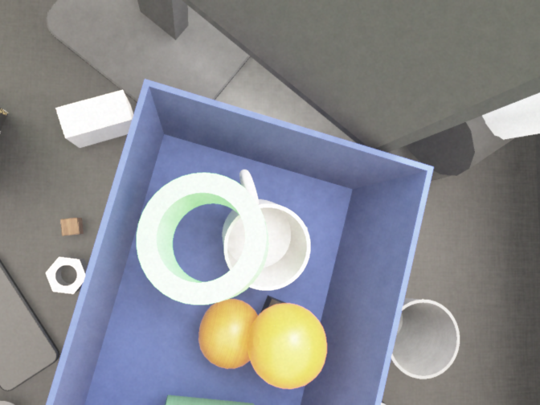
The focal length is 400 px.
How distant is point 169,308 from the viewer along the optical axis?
0.469 meters

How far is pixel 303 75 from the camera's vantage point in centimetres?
34.1

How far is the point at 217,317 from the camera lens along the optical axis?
0.419 meters

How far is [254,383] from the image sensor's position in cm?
48.3

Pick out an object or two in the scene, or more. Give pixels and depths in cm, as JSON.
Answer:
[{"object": "box", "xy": [96, 119], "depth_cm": 41.8}, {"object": "mug", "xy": [281, 237], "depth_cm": 47.2}, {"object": "cube", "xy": [71, 226], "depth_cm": 43.9}]

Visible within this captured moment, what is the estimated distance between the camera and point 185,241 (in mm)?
478

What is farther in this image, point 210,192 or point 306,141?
point 306,141

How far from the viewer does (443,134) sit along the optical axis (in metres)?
0.416

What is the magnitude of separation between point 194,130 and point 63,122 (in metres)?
0.139

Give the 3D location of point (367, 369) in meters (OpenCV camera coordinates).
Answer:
(0.087, 0.150, 0.363)

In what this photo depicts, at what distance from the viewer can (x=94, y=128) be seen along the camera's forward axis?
417 mm

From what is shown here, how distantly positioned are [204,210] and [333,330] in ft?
0.680

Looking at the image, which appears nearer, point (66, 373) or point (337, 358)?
point (66, 373)

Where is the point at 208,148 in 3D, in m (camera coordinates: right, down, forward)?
(-0.077, -0.068, 0.491)

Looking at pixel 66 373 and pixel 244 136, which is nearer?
pixel 66 373

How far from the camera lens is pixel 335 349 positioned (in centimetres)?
43.9

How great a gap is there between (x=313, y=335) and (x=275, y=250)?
4.90 inches

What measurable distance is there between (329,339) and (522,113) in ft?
0.969
